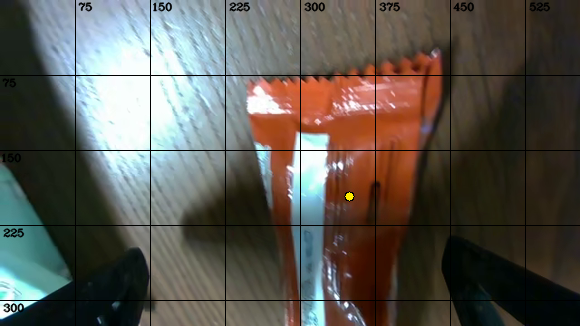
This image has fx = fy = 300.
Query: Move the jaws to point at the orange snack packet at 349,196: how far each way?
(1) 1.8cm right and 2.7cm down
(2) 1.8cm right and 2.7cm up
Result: 2
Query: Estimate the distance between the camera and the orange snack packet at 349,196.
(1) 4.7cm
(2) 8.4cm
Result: 2
